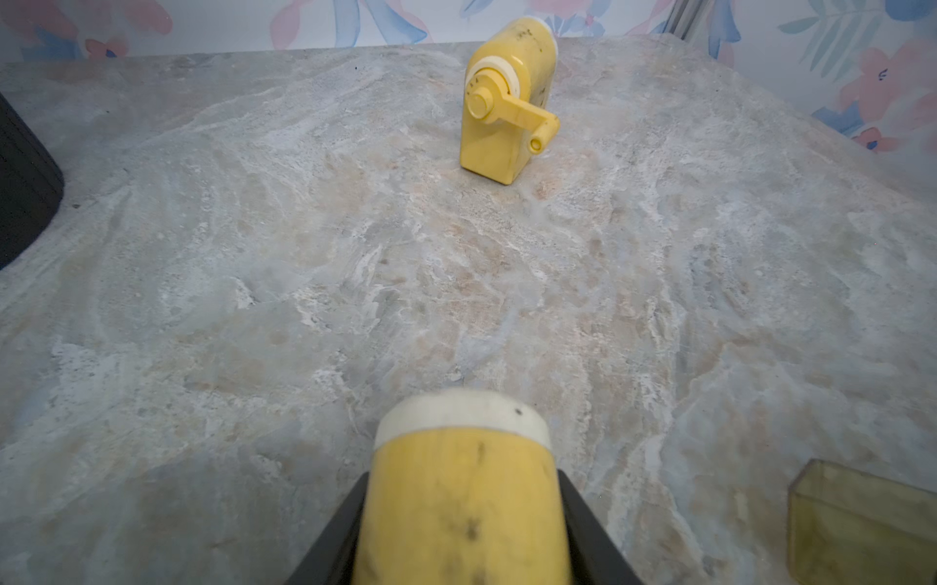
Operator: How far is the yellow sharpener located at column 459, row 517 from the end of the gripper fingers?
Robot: ~4.2 cm
